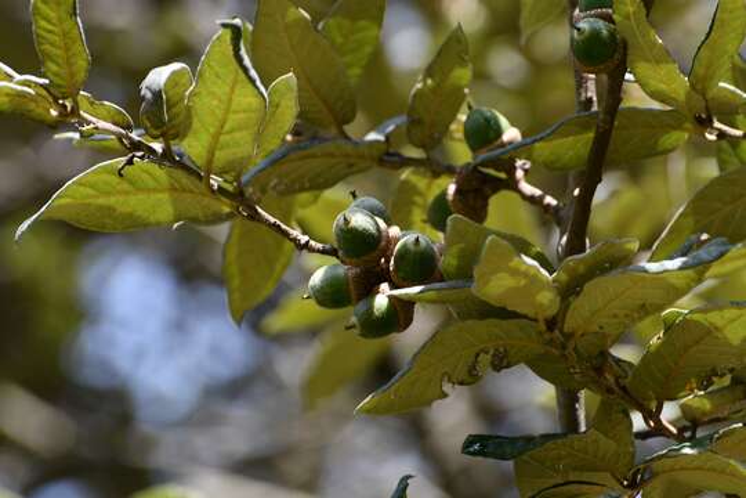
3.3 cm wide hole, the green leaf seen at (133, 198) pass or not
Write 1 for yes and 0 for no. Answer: 1
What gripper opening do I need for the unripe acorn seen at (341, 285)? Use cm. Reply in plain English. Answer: The breadth of the unripe acorn seen at (341, 285) is about 1.0 cm.
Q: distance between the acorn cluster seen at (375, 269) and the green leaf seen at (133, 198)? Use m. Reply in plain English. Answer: The estimated distance from the green leaf seen at (133, 198) to the acorn cluster seen at (375, 269) is 0.062 m.
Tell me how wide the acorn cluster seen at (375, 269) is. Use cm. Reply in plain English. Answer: The true width of the acorn cluster seen at (375, 269) is 3.2 cm.
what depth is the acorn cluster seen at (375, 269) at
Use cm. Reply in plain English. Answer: Along the camera's viewing axis, the acorn cluster seen at (375, 269) is 45.4 cm out.
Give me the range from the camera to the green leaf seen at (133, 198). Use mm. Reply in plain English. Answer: From the lens, the green leaf seen at (133, 198) is about 463 mm away.
